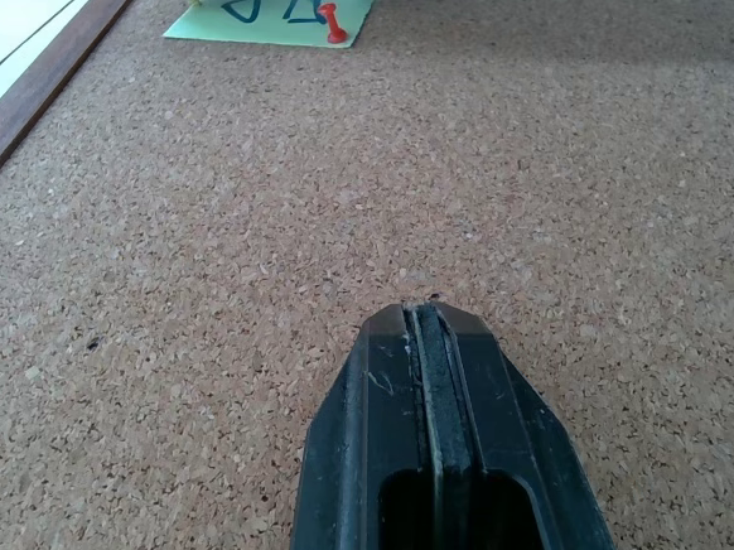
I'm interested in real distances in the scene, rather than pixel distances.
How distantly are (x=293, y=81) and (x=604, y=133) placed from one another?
0.331 ft

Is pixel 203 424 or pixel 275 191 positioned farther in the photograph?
pixel 275 191

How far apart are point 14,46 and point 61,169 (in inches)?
4.80

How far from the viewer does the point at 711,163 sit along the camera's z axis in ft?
0.44

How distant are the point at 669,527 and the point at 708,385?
0.03 metres

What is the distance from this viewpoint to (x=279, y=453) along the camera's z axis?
0.09 metres

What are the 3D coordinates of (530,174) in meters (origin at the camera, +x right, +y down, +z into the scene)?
(0.044, -0.027, 0.134)

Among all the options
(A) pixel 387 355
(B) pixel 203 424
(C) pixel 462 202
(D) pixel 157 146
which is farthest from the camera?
(D) pixel 157 146

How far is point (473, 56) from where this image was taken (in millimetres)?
172

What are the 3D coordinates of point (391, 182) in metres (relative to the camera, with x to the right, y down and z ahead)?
(0.007, -0.025, 0.136)

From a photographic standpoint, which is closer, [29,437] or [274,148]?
[29,437]

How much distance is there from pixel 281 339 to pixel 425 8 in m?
0.15

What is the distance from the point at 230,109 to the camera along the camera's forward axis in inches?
6.39

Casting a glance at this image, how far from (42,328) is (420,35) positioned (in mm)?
154

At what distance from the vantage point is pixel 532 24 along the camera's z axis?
0.599ft

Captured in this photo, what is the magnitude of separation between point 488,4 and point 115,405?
190 mm

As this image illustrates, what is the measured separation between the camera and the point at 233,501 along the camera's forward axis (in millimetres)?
89

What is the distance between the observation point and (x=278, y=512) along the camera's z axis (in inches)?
3.43

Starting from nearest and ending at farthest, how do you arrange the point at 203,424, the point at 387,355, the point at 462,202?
the point at 387,355 < the point at 203,424 < the point at 462,202

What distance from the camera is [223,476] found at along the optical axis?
0.09 metres

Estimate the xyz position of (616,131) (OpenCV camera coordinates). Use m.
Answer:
(0.072, -0.042, 0.143)

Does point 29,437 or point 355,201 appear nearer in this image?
point 29,437

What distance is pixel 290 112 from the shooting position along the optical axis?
15.9cm
